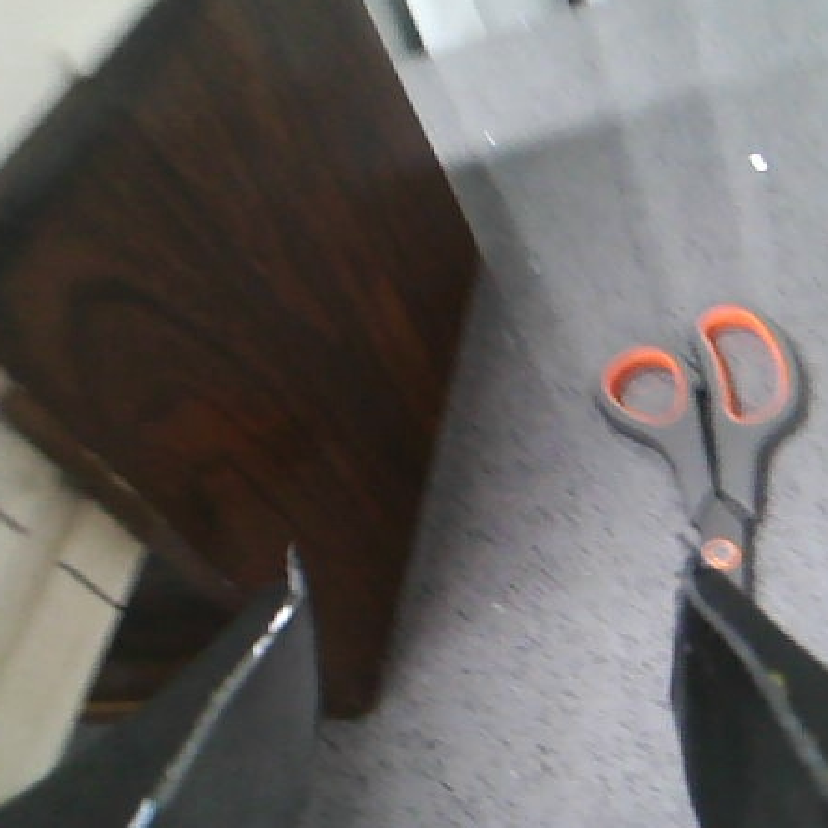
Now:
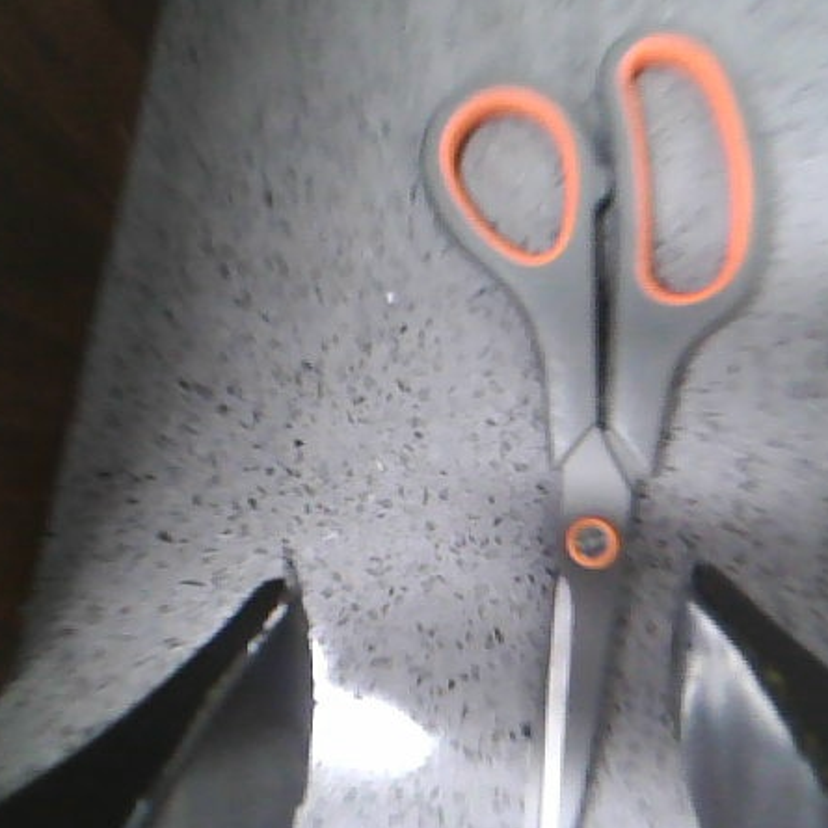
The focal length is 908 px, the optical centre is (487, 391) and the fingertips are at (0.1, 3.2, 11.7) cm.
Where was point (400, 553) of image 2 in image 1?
[603, 595]
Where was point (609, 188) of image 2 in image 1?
[703, 383]
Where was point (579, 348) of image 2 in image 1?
[696, 455]
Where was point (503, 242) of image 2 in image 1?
[645, 416]
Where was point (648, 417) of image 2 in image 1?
[747, 484]
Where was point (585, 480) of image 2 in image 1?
[711, 522]
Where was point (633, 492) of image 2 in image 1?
[745, 527]
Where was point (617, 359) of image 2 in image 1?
[722, 460]
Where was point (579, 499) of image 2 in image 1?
[709, 533]
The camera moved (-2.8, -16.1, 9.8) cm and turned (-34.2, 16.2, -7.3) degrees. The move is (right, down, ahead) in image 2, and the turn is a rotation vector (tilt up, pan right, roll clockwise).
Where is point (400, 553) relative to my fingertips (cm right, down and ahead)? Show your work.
Match in image 1: (603, 595)
Lens distortion: small
With the camera's turn undone = (603, 595) rotated by (34.2, -16.2, 7.3) degrees = (345, 26)
Parallax in y = 26 - 553 = -527 px
Pixels from centre = 26 - 391 = -365 px
Depth = (focal length · move down - pixels from centre · move ahead) / parallax = (908 · (-16.1) - (-365) · 9.8) / (-527) = (-14618.8 - (-3577)) / (-527) = -11041.8 / (-527) = 21.0 cm
Right of the camera = (x - centre x) · depth / focal length = (400 - 487) · 21.0 / 908 = -2.0 cm
Down from the camera = (y - centre y) · depth / focal length = (553 - 391) · 21.0 / 908 = 3.7 cm
From the fingertips = (right, down, depth) - fingertips = (-2.0, 3.7, 21.0) - (0.1, 3.2, 11.7) = (-2.1, 0.5, 9.3) cm
Between the fingers? no
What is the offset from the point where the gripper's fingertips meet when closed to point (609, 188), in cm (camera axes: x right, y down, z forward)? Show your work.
Match in image 1: (703, 383)
Lens distortion: small
With the camera's turn undone = (703, 383) rotated by (34.2, -16.2, 7.3) degrees = (491, -212)
Parallax in y = -212 - 188 = -400 px
Pixels from centre = -212 - 391 = -603 px
Depth = (focal length · move down - pixels from centre · move ahead) / parallax = (908 · (-16.1) - (-603) · 9.8) / (-400) = (-14618.8 - (-5909.4)) / (-400) = -8709.4 / (-400) = 21.8 cm
Right of the camera = (x - centre x) · depth / focal length = (609 - 487) · 21.8 / 908 = 2.9 cm
Down from the camera = (y - centre y) · depth / focal length = (188 - 391) · 21.8 / 908 = -4.9 cm
From the fingertips = (right, down, depth) - fingertips = (2.9, -4.9, 21.8) - (0.1, 3.2, 11.7) = (2.8, -8.1, 10.1) cm
Between the fingers? no
